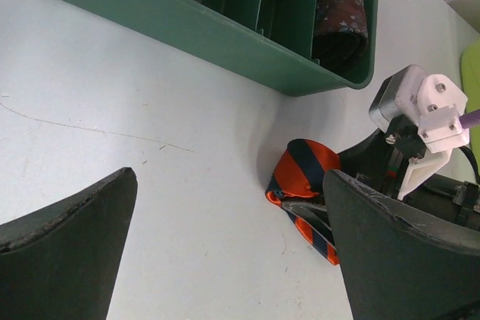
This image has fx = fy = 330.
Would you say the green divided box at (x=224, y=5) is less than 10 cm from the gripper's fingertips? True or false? False
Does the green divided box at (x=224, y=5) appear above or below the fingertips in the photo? Above
